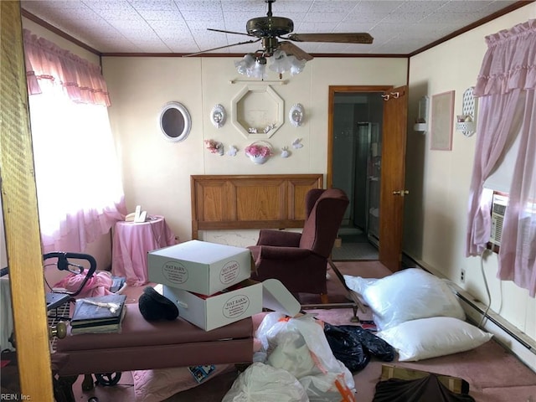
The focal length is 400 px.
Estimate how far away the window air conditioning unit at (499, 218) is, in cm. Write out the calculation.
Edges: (501, 192), (492, 243)
True span ~ 34.7 cm
Apparent span = sqrt((501 - 492)**2 + (243 - 192)**2) = 52 px
Distance = focal length * true span / apparent span = 400 * 34.7 / 52 = 266.9 cm
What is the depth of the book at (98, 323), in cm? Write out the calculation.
Edges: (70, 332), (123, 319)
True span ~ 25.0 cm
Apparent span = sqrt((123 - 70)**2 + (332 - 319)**2) = 55 px
Distance = focal length * true span / apparent span = 400 * 25.0 / 55 = 181.8 cm
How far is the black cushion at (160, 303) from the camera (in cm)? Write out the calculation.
Edges: (138, 307), (177, 307)
True span ~ 18.8 cm
Apparent span = 177 - 138 = 39 px
Distance = focal length * true span / apparent span = 400 * 18.8 / 39 = 192.8 cm
